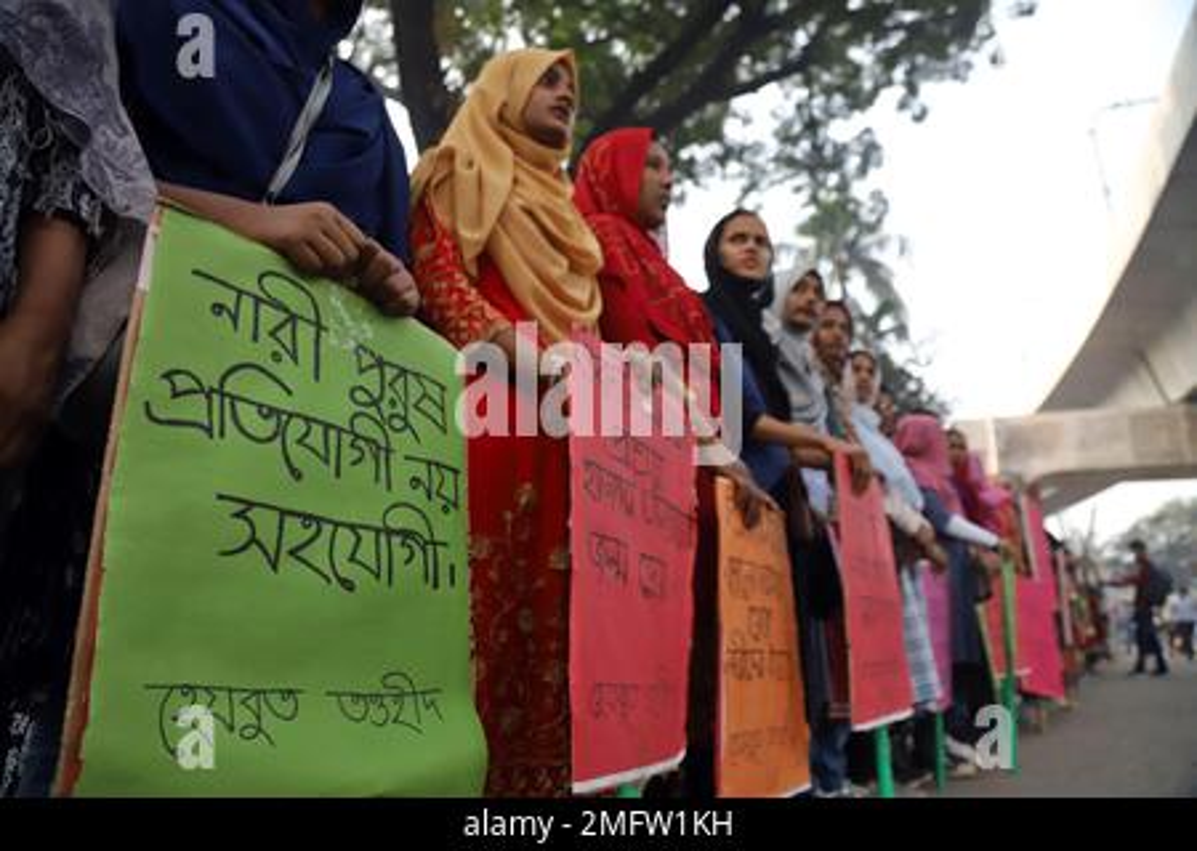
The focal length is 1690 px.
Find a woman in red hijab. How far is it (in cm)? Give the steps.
Location: (655, 320)
Opposite edges: (623, 134), (708, 793)
Apparent span = √((708 − 623)² + (793 − 134)²) = 664 px
Actual span ≈ 128.6 cm
Distance = focal length × actual span ÷ apparent span = 1690 × 128.6 ÷ 664 = 327.3 cm
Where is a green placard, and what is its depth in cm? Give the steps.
Location: (283, 546)
Opposite edges: (262, 248), (293, 791)
Apparent span = √((293 − 262)² + (791 − 248)²) = 544 px
Actual span ≈ 62.0 cm
Distance = focal length × actual span ÷ apparent span = 1690 × 62.0 ÷ 544 = 192.6 cm
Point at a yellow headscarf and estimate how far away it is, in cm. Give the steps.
Location: (514, 198)
Opposite edges: (477, 81), (562, 339)
Apparent span = √((562 − 477)² + (339 − 81)²) = 272 px
Actual span ≈ 45.9 cm
Distance = focal length × actual span ÷ apparent span = 1690 × 45.9 ÷ 272 = 285.2 cm
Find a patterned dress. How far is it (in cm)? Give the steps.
Location: (509, 546)
Opposite edges: (424, 200), (546, 796)
Apparent span = √((546 − 424)² + (796 − 200)²) = 608 px
Actual span ≈ 92.0 cm
Distance = focal length × actual span ÷ apparent span = 1690 × 92.0 ÷ 608 = 255.7 cm
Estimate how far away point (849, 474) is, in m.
3.525
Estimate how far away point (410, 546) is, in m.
2.089
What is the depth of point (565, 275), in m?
2.875
